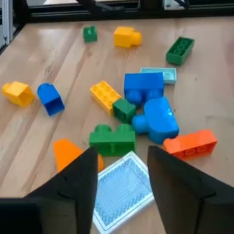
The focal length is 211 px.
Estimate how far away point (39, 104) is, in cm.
39.3
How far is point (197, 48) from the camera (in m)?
0.430
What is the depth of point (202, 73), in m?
0.380
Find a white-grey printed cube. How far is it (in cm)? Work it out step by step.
Location: (121, 188)
Opposite edges: (102, 171), (135, 215)
Apparent size = sqrt((135 - 102)^2 + (215 - 171)^2) = 55 px
Physical size ≈ 6.5 cm
Distance = focal length * physical size / apparent size = 211 * 6.5 / 55 = 24.9 cm
